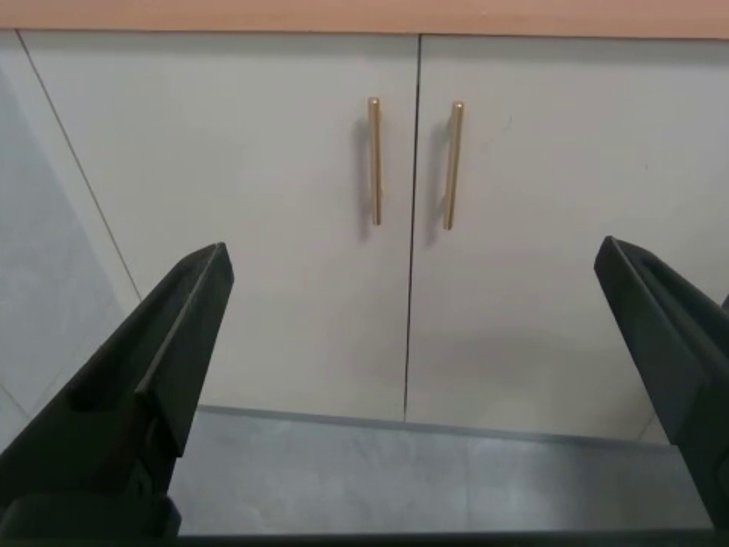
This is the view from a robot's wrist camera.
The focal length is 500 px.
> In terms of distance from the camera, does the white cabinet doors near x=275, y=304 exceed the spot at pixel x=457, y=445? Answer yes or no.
No.
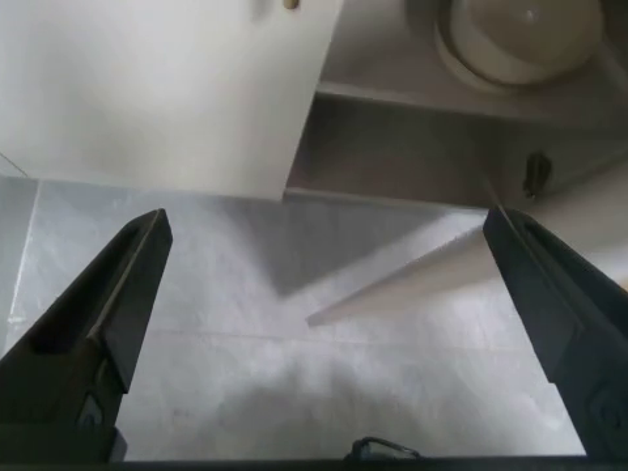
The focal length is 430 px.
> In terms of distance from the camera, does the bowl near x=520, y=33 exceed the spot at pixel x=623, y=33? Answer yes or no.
No.
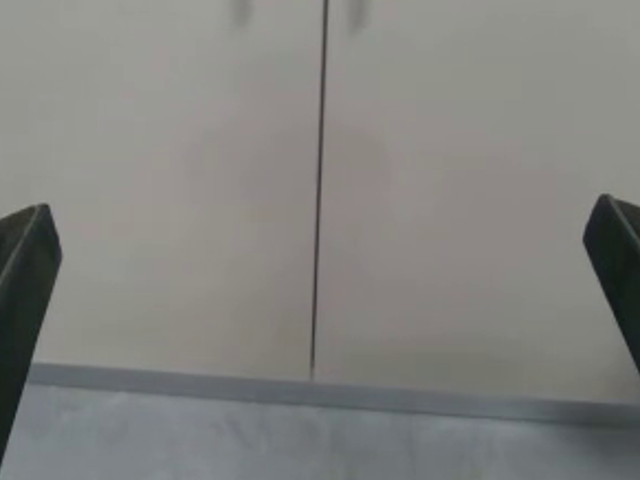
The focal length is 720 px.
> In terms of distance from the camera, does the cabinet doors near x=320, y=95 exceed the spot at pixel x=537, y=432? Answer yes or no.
No.
